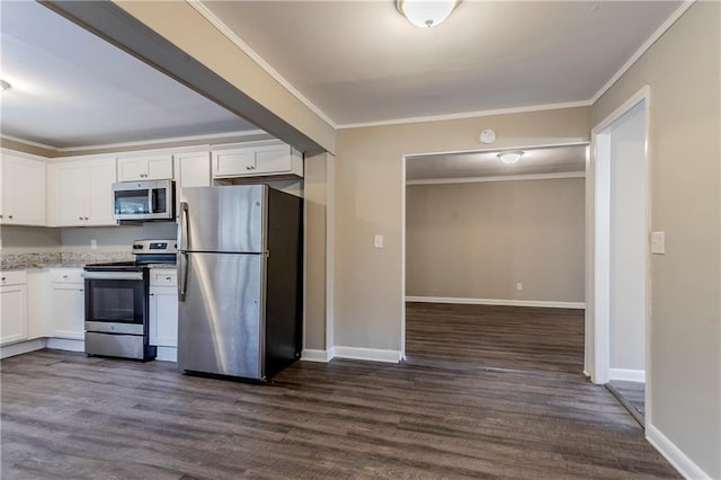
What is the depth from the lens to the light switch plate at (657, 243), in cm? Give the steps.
Edge pixels: (657, 231), (658, 254)
Actual size across the view ≈ 13.2 cm
Size in pixels = √((658 - 657)² + (254 - 231)²) = 23 px
Focal length ≈ 360 px
Depth = focal length × actual size / size in pixels = 360 × 13.2 / 23 = 206.6 cm
